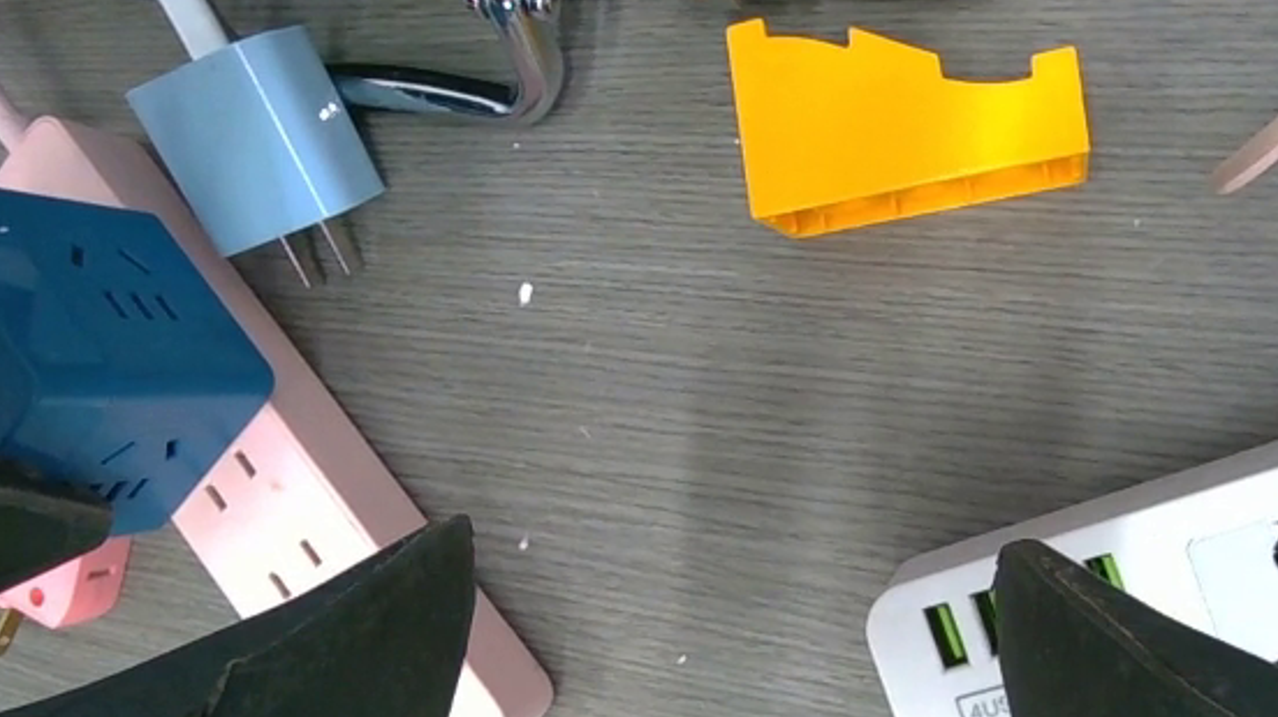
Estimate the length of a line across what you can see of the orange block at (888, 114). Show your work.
Real span ≈ 6.4 cm
Edge pixels: (739, 134), (1084, 88)
Apparent span = √((1084 − 739)² + (134 − 88)²) = 348 px
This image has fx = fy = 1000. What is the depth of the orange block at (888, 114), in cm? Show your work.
Depth = focal length × real span ÷ apparent span = 1000 × 6.4 ÷ 348 = 18.4 cm
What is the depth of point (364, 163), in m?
0.243
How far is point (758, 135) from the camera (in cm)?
19.5
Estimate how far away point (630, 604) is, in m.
0.244
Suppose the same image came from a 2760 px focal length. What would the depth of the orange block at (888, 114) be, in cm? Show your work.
Depth = focal length × real span ÷ apparent span = 2760 × 6.4 ÷ 348 = 50.8 cm
